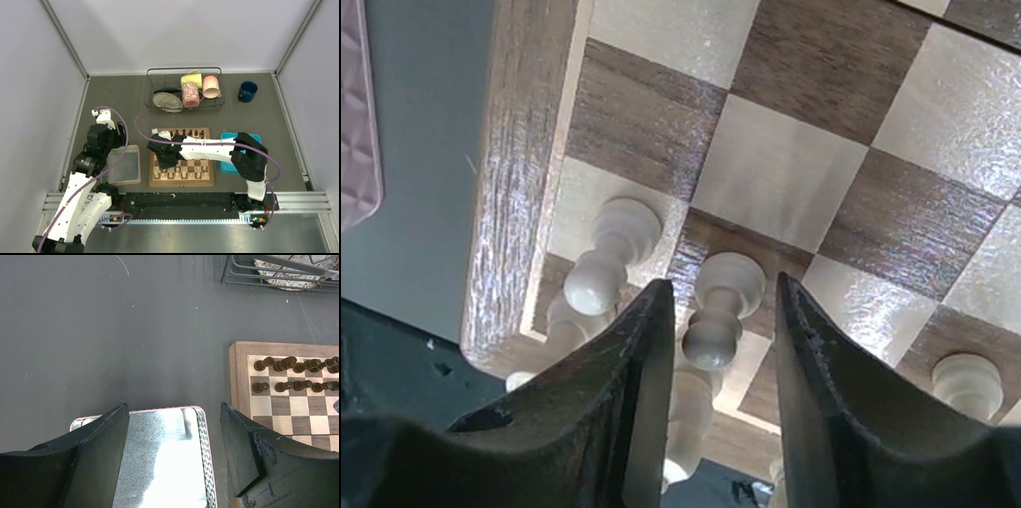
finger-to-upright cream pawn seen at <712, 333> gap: 1.4 cm.
